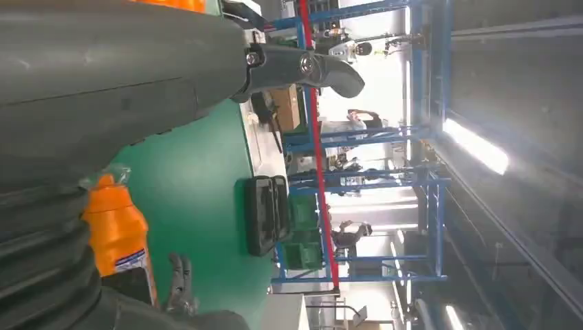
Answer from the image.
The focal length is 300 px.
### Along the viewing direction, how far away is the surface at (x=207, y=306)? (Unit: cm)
approx. 62.8cm

